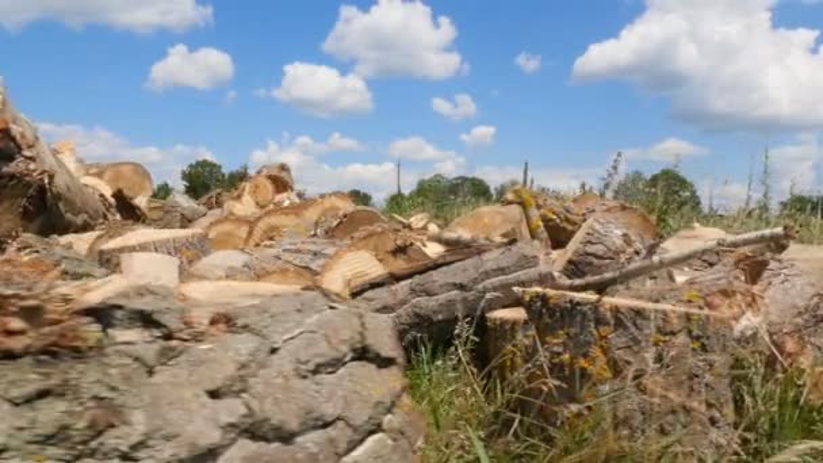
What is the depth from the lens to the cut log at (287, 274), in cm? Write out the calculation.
Edge pixels: (259, 276), (315, 284)
True span across the view ≈ 26.9 cm
Apparent span = √((315 − 259)² + (284 − 276)²) = 57 px
Focal length ≈ 920 px
Depth = focal length × true span ÷ apparent span = 920 × 26.9 ÷ 57 = 434.2 cm
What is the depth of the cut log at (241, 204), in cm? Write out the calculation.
Edge pixels: (222, 209), (260, 209)
True span across the view ≈ 33.3 cm
Apparent span = 260 − 222 = 38 px
Depth = focal length × true span ÷ apparent span = 920 × 33.3 ÷ 38 = 806.2 cm
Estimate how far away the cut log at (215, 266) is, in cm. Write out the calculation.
Edge pixels: (187, 272), (248, 270)
True span across the view ≈ 32.3 cm
Apparent span = √((248 − 187)² + (272 − 270)²) = 61 px
Depth = focal length × true span ÷ apparent span = 920 × 32.3 ÷ 61 = 487.1 cm
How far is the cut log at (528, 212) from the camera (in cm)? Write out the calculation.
Edge pixels: (509, 189), (551, 245)
True span across the view ≈ 43.7 cm
Apparent span = √((551 − 509)² + (245 − 189)²) = 70 px
Depth = focal length × true span ÷ apparent span = 920 × 43.7 ÷ 70 = 574.3 cm
